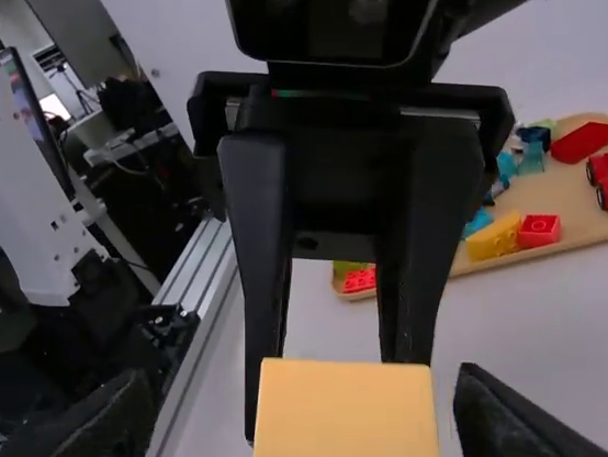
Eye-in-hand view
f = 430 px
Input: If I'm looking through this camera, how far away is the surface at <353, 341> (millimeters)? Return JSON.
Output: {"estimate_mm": 454}
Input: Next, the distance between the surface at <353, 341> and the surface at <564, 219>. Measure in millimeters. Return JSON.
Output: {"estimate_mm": 262}
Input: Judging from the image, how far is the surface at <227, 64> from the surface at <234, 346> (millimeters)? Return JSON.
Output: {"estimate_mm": 527}
